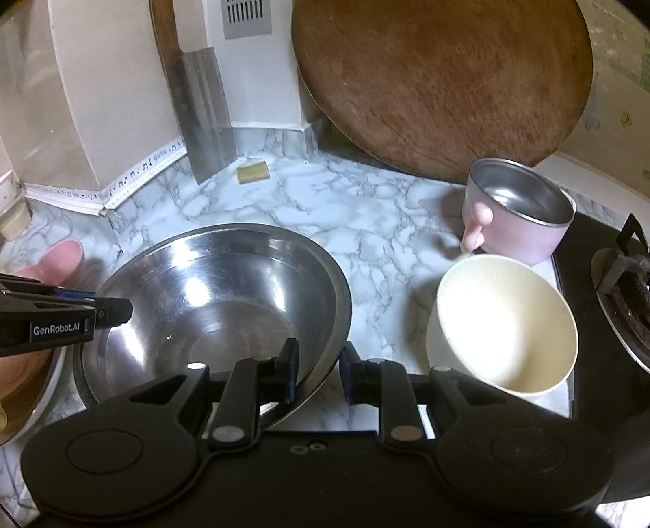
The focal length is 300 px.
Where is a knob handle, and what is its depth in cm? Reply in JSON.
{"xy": [481, 215], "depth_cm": 21.8}
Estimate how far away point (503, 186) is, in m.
0.306
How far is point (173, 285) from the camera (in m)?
0.214
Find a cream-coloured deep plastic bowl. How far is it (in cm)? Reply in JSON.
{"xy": [504, 325], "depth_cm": 22.9}
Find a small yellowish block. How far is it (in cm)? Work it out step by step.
Pixel: (254, 173)
Edge pixels: (237, 177), (269, 169)
Size in pixels = √((269 − 237)² + (177 − 169)²) = 33 px
Physical size ≈ 4.7 cm
Depth = focal length × physical size ÷ size in pixels = 300 × 4.7 ÷ 33 = 42.7 cm
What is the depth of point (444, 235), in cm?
31.7
